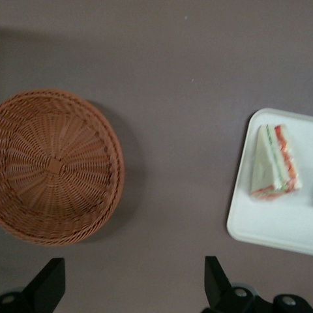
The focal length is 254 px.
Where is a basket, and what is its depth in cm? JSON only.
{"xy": [49, 166], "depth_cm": 50.7}
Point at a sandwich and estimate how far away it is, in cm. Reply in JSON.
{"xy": [273, 163], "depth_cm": 44.6}
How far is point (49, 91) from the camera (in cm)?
45.0
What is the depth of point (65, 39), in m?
0.50
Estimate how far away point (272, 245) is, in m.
0.51
